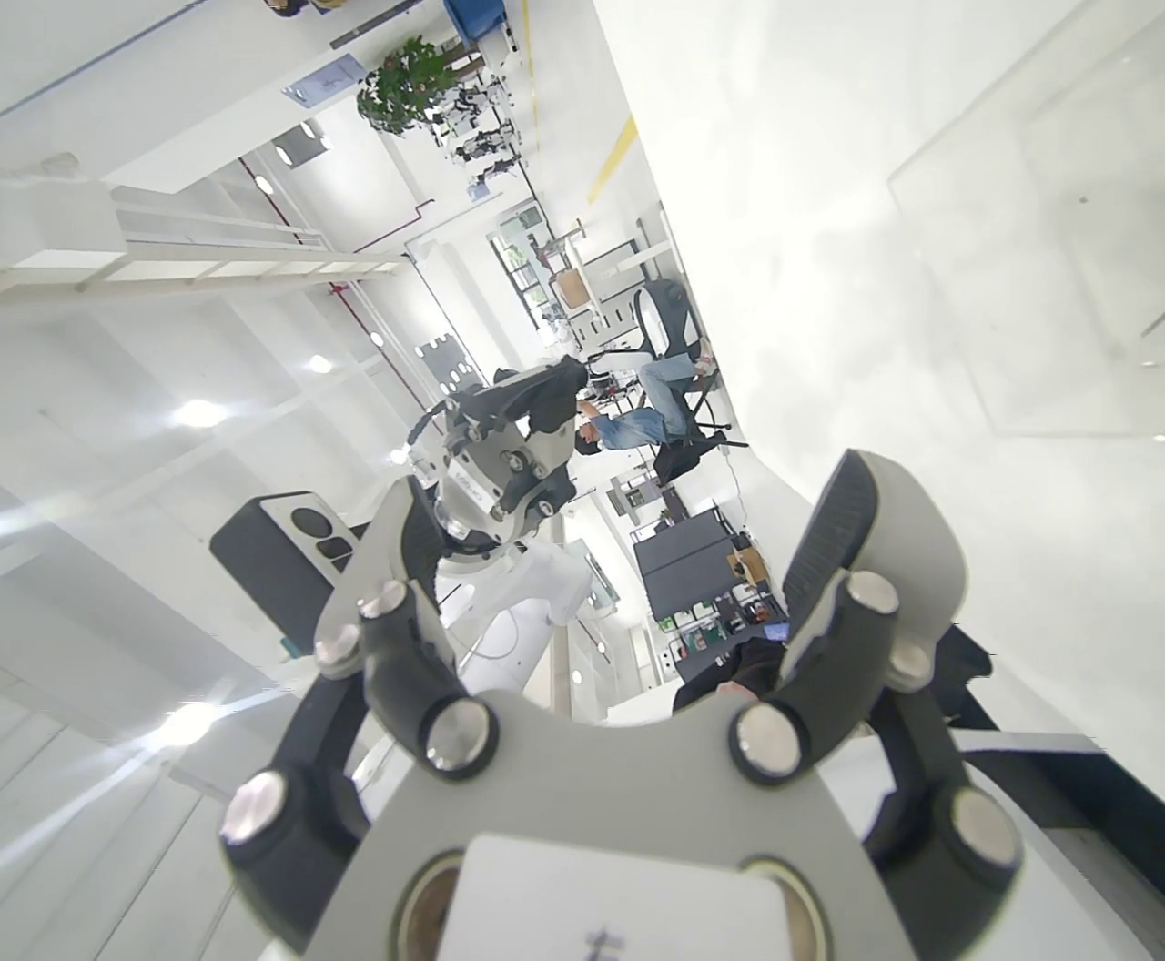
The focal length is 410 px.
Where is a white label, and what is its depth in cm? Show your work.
Location: (528, 899)
Edge pixels: (454, 897), (783, 897)
Apparent span = 783 − 454 = 329 px
Actual span ≈ 3.7 cm
Distance = focal length × actual span / apparent span = 410 × 3.7 / 329 = 4.6 cm
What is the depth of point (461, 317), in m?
6.25
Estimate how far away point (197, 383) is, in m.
4.15
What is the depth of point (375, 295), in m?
6.22
